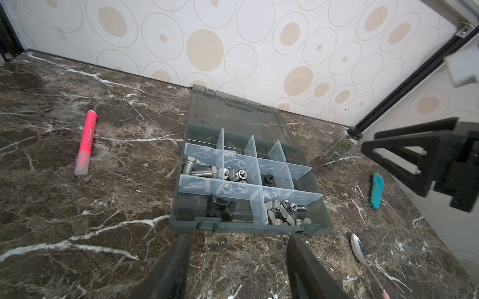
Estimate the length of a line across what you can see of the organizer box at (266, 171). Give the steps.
Physical size ≈ 30.2 cm
Edges: (181, 157), (315, 179)
Apparent size = √((315 − 181)² + (179 − 157)²) = 136 px
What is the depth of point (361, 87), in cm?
66.0
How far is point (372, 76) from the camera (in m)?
0.629
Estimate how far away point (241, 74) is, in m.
0.553
